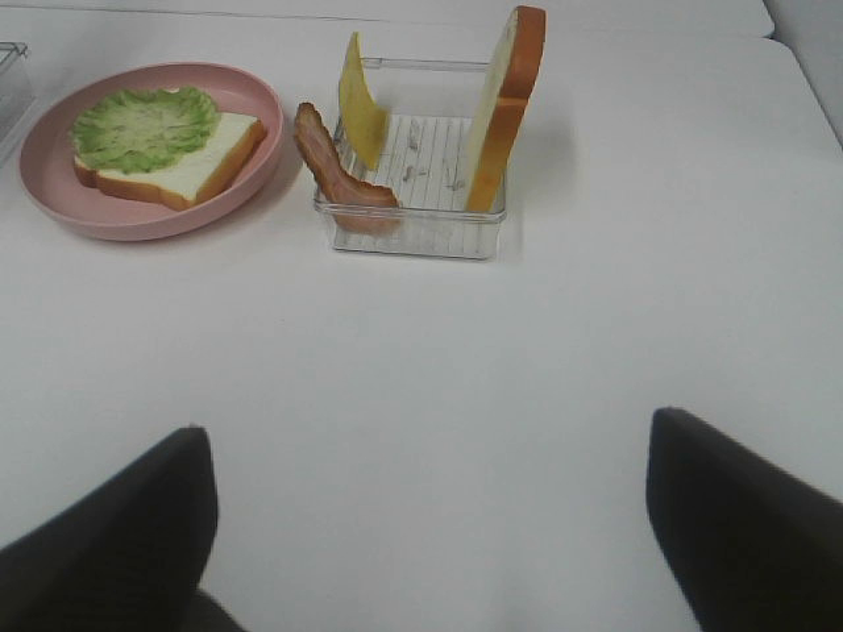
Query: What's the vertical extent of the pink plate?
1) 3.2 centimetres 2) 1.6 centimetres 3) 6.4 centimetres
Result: 1
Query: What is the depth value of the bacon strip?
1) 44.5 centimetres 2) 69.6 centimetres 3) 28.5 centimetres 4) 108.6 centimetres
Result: 1
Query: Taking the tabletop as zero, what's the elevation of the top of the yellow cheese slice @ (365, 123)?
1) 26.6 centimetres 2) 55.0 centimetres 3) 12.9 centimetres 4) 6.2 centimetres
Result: 4
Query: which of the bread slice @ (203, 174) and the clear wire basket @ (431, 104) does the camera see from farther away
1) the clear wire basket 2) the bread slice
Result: 1
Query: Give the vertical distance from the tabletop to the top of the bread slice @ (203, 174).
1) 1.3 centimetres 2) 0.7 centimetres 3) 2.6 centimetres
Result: 3
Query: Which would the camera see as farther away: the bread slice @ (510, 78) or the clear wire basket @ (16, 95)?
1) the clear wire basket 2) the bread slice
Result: 1
